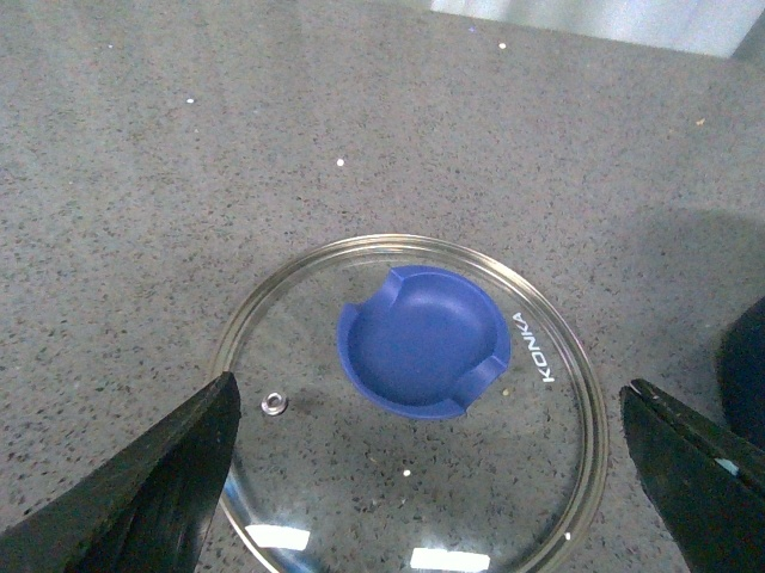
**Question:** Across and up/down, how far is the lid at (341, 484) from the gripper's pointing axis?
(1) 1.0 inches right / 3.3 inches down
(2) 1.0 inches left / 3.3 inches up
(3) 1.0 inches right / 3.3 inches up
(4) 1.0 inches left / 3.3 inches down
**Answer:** 4

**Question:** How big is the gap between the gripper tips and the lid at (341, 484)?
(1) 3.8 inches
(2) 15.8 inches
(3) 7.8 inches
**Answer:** 1

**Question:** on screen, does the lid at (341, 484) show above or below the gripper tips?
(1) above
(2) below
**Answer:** 2

